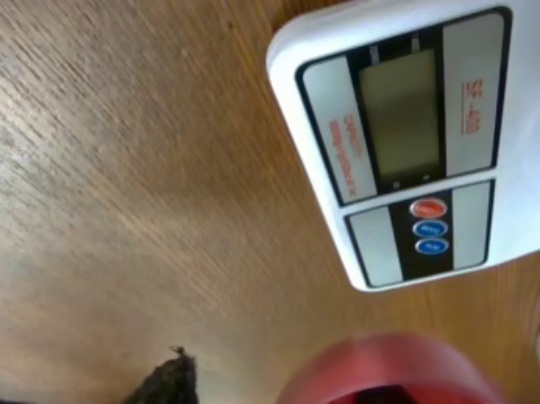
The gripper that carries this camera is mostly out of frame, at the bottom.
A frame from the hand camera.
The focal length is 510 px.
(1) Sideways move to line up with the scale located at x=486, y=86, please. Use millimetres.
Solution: It comes to 59 mm to the right.
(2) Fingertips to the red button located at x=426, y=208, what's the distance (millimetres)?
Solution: The fingertips are 117 mm from the red button located at x=426, y=208.
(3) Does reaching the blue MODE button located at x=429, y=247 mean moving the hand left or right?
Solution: That's right.
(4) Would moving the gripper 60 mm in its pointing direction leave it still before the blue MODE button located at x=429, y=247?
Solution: yes
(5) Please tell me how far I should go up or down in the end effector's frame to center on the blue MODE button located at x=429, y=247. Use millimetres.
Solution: The up/down offset of the blue MODE button located at x=429, y=247 from the tool axis, in the gripper's own frame, is 38 mm down.
